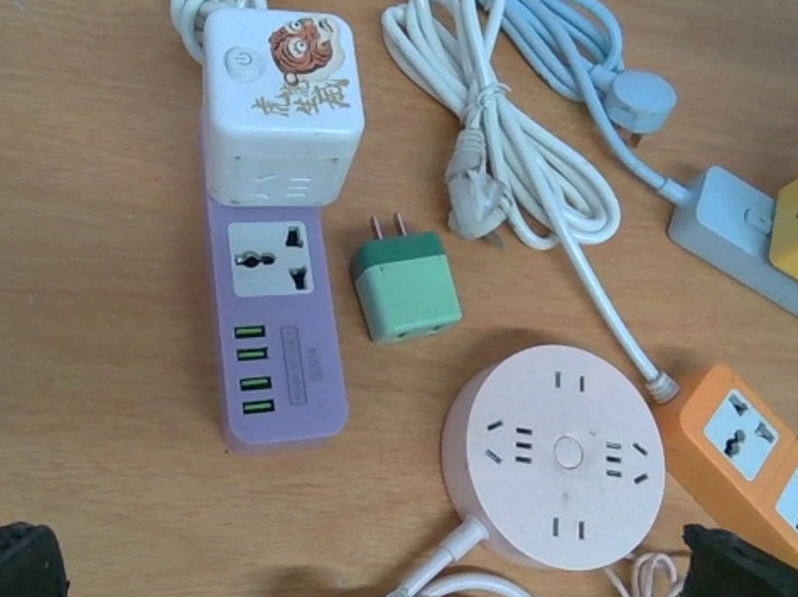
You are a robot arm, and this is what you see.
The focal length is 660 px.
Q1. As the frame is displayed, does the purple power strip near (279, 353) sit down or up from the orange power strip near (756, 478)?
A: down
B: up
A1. B

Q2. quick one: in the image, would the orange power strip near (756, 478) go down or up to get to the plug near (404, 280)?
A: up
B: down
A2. A

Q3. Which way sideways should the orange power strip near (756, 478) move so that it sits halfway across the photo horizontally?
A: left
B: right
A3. A

